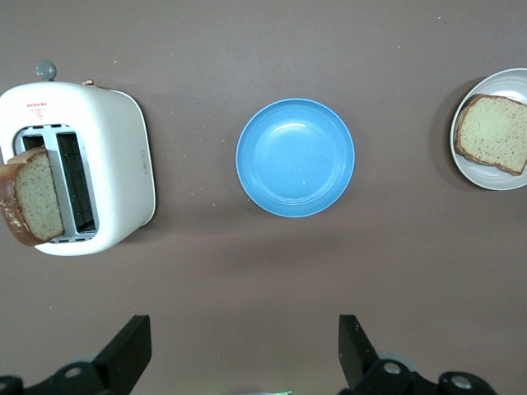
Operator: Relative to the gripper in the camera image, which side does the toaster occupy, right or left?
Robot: left
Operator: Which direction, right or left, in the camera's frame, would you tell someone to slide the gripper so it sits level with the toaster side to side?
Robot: left
